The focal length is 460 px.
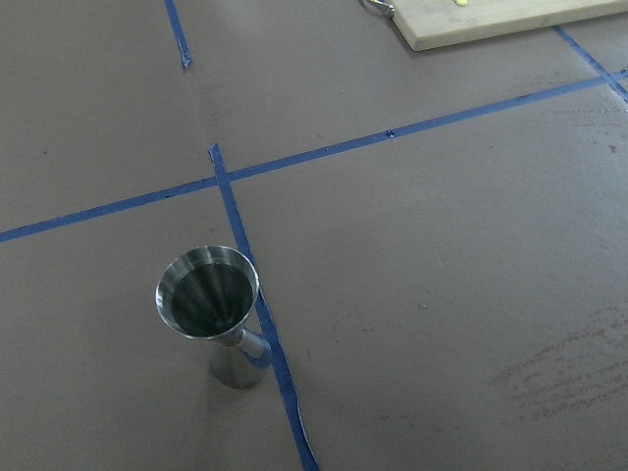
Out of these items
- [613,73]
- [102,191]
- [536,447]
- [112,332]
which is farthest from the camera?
[613,73]

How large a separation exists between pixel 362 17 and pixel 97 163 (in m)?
0.33

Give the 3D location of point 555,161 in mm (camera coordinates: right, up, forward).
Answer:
(214, 68, 405)

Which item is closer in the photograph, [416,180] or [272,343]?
[272,343]

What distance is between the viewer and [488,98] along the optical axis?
1.460 ft

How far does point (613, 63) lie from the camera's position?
474 millimetres

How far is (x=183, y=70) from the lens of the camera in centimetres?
46.6

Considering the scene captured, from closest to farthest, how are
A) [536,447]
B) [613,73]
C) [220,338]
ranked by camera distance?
[220,338]
[536,447]
[613,73]

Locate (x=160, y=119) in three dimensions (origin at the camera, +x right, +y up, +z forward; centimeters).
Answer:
(-14.5, 11.2, 43.0)

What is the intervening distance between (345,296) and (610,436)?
7.52 inches

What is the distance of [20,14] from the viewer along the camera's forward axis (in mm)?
514

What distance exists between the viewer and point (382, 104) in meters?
0.44

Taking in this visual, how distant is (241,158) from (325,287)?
145mm

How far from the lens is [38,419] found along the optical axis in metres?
0.29

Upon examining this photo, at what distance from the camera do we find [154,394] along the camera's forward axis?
0.989ft

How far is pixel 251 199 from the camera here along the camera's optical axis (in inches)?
15.08

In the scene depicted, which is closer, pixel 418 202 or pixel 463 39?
pixel 418 202

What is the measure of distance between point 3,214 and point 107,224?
0.293ft

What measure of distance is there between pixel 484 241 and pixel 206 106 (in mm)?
282

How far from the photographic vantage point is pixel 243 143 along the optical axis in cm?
41.5

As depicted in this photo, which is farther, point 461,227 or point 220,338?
point 461,227

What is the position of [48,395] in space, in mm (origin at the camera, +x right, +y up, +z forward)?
(-176, -105, 301)

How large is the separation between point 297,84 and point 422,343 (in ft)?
0.92
